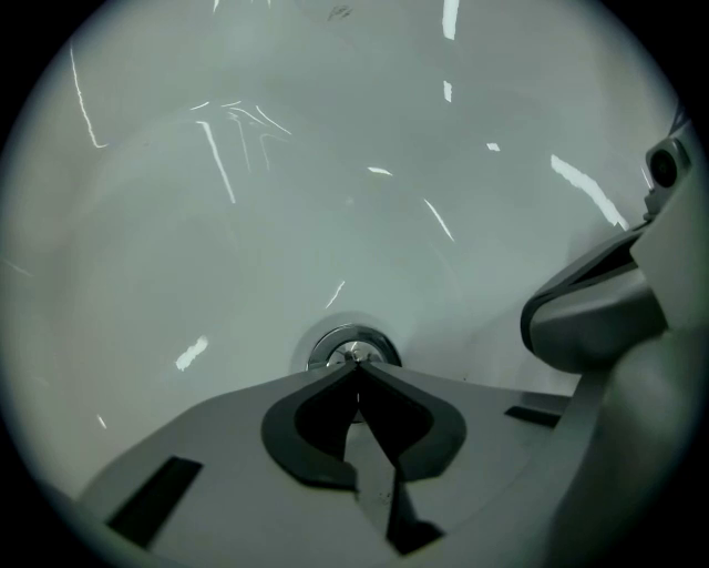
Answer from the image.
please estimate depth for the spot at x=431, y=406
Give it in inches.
I'd say 2.2 in.
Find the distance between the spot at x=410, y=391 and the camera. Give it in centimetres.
6.7 cm.
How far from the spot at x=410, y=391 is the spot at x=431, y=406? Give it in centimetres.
Roughly 1.2 cm.
